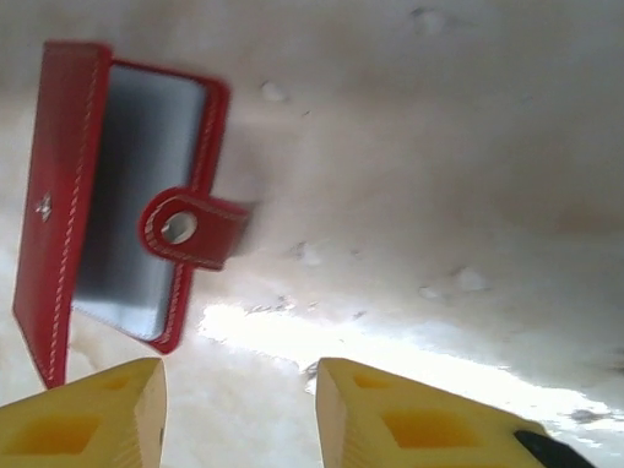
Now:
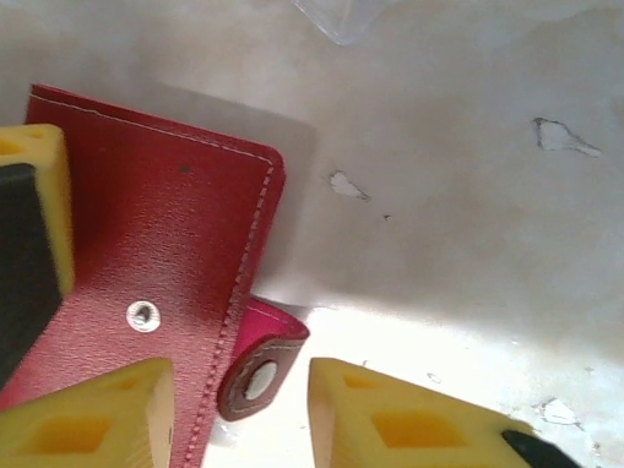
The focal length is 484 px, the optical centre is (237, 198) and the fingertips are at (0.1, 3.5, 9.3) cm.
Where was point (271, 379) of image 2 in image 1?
[194, 228]
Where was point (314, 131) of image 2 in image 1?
[247, 53]
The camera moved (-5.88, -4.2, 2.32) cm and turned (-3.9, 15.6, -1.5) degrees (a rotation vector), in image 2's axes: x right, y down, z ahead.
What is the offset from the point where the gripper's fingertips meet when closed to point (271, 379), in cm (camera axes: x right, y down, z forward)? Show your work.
In image 1: (194, 228)
Lens distortion: small
Corrected for the turn = (194, 228) rotated by (3.9, -15.6, 1.5) degrees = (54, 193)
Disparity in x = 54 - 271 = -217 px
Pixels from centre = 54 - 237 = -183 px
Depth = (focal length · move right - pixels from centre · move ahead) / disparity = (484 · (-5.88) - (-183) · 2.32) / (-217) = (-2845.92 - (-424.56)) / (-217) = -2421.36 / (-217) = 11.2 cm
Right of the camera = (x - centre x) · depth / focal length = (271 - 237) · 11.2 / 484 = 0.8 cm
Down from the camera = (y - centre y) · depth / focal length = (379 - 198) · 11.2 / 484 = 4.2 cm
Offset = (right, down, depth) - fingertips = (0.8, 4.2, 11.2) - (0.1, 3.5, 9.3) = (0.7, 0.7, 1.9) cm
Is that point where the fingertips would close? maybe
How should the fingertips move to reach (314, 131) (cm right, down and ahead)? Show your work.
In image 1: (247, 53)
Lens distortion: small
Corrected for the turn = (247, 53) rotated by (3.9, -15.6, 1.5) degrees = (116, 9)
Disparity in x = 116 - 314 = -198 px
Pixels from centre = 116 - 237 = -121 px
Depth = (focal length · move right - pixels from centre · move ahead) / disparity = (484 · (-5.88) - (-121) · 2.32) / (-198) = (-2845.92 - (-280.72)) / (-198) = -2565.2 / (-198) = 13.0 cm
Right of the camera = (x - centre x) · depth / focal length = (314 - 237) · 13.0 / 484 = 2.1 cm
Down from the camera = (y - centre y) · depth / focal length = (131 - 198) · 13.0 / 484 = -1.8 cm
Offset = (right, down, depth) - fingertips = (2.1, -1.8, 13.0) - (0.1, 3.5, 9.3) = (2.0, -5.3, 3.7) cm
Is that point where the fingertips would close? no
